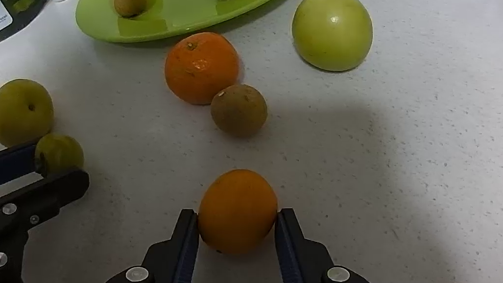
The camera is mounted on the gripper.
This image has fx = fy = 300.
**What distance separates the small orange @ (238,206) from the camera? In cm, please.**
10.9 cm.

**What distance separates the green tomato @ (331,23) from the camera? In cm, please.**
14.8 cm.

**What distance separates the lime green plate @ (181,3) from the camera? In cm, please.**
23.6 cm.

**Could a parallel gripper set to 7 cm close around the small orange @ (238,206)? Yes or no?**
Yes.

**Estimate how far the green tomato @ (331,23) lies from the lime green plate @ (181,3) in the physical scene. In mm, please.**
141 mm.

